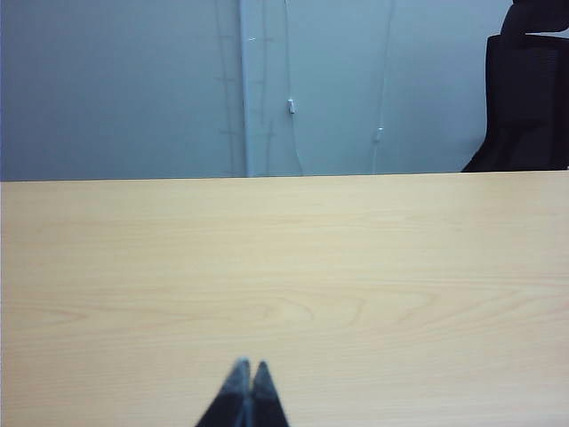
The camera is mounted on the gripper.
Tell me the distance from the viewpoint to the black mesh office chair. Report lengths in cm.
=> 136.5 centimetres
